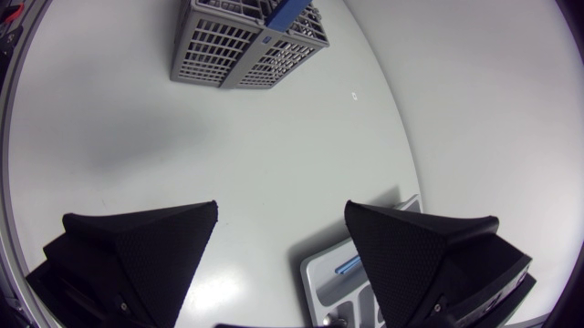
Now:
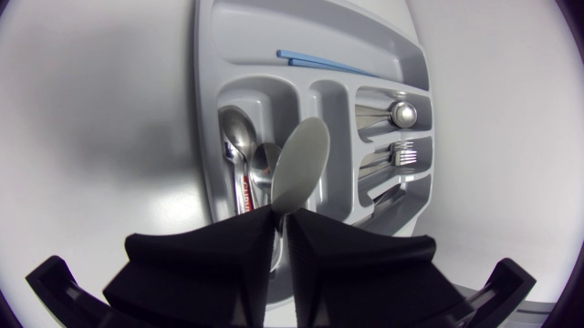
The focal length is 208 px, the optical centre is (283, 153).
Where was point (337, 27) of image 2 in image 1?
hidden
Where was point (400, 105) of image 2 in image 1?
hidden
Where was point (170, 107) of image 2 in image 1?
[294, 321]
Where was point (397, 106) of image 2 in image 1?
hidden
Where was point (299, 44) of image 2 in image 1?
[345, 256]
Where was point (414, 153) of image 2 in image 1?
hidden
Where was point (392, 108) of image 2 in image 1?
hidden
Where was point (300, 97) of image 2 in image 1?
[354, 302]
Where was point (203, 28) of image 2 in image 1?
[314, 298]
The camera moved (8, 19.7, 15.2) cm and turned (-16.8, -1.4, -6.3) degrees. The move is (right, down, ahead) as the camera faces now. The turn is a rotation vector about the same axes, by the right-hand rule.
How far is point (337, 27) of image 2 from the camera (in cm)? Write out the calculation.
Match in image 1: hidden, so can't triangulate
Estimated depth ≈ 20.5 cm
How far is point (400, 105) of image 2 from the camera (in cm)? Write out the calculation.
Match in image 1: hidden, so can't triangulate
Estimated depth ≈ 28.4 cm
